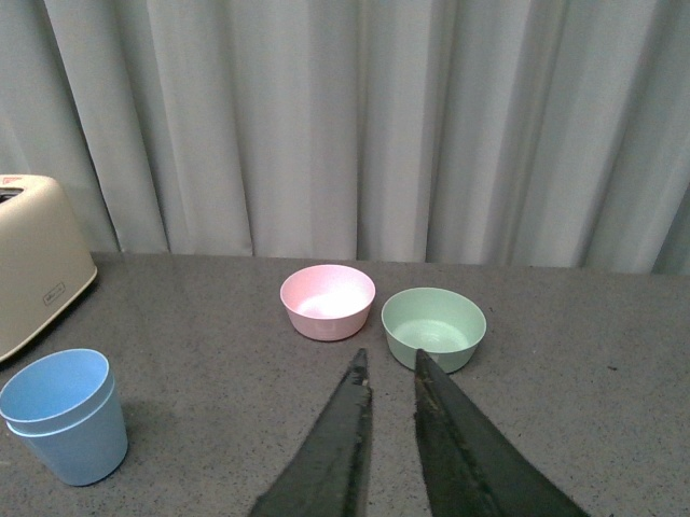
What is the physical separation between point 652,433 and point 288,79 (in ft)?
1.868

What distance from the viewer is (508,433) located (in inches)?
16.15

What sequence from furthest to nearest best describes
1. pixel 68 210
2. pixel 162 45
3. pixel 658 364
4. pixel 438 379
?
pixel 68 210, pixel 162 45, pixel 658 364, pixel 438 379

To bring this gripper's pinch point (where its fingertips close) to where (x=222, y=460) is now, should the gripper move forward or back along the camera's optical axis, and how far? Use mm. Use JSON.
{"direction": "forward", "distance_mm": 286}

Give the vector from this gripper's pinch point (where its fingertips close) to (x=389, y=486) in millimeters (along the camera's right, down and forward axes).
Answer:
(30, 167, 262)

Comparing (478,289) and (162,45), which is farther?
(478,289)

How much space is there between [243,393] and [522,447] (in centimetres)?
28.2

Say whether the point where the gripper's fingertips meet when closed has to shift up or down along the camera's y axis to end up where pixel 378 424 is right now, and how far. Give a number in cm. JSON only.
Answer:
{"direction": "down", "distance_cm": 13.5}

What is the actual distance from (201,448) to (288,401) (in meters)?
0.094

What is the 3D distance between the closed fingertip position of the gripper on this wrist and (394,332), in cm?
43.0

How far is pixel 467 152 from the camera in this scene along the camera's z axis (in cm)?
63.4

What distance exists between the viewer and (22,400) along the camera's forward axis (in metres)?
0.338

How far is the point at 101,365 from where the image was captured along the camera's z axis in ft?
1.203

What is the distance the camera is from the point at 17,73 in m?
0.556

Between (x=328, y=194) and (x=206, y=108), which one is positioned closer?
(x=206, y=108)

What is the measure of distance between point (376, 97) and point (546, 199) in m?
0.308

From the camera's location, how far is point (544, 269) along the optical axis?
2.232ft

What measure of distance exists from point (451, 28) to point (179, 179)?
42.8cm

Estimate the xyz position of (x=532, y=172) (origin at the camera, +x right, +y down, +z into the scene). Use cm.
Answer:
(28.8, -14.1, 66.1)

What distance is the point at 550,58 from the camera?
0.574 m

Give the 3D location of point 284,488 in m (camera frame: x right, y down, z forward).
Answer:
(-0.009, 0.032, 0.061)

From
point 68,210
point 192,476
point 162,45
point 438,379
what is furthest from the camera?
point 68,210

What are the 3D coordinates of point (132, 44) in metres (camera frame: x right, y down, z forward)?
(-0.284, -0.292, 0.566)

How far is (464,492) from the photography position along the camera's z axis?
67 mm

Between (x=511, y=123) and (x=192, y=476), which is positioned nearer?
(x=192, y=476)

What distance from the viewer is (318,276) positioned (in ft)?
1.947

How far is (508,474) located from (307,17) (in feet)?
1.834
